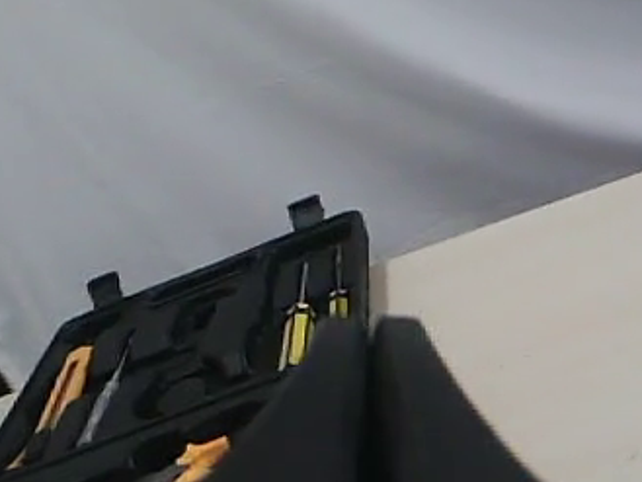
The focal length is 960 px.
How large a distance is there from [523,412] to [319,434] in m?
0.438

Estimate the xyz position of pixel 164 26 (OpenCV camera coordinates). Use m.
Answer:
(-0.154, -0.211, 0.934)

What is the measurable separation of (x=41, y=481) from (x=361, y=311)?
0.722ft

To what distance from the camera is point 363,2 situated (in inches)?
35.07

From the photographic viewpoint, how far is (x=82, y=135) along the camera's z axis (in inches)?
39.49

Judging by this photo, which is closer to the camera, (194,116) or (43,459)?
(43,459)

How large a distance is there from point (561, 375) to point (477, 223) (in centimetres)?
46.7

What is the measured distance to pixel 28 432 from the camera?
2.291ft

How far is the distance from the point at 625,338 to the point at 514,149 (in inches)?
17.42

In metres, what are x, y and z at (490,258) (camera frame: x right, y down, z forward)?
(0.118, 0.012, 0.667)

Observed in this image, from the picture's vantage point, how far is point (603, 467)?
448 millimetres

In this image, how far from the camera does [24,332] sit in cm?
113.0

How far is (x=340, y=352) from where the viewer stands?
105 mm

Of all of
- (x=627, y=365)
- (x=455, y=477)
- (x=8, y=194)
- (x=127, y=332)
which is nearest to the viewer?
(x=455, y=477)

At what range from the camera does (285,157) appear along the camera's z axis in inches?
38.76

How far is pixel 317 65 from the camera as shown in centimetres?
93.0

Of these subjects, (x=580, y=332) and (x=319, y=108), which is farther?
(x=319, y=108)

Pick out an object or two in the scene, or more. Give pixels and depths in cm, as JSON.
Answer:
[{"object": "toolbox", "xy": [143, 350], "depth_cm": 73.7}]
